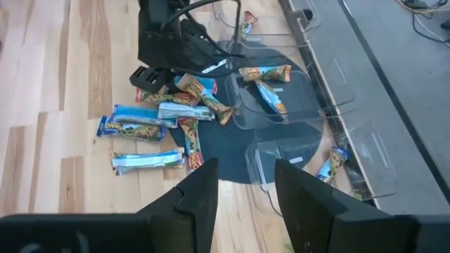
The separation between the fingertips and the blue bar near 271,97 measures 43 centimetres.
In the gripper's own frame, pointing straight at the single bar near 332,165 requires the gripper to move down.
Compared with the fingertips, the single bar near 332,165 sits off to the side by 22 centimetres to the right.
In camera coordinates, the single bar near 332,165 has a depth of 49 centimetres.
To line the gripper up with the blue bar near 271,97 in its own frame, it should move 9 centimetres to the right and 6 centimetres down.
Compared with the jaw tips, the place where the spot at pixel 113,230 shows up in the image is lower.
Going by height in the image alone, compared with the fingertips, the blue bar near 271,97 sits higher.
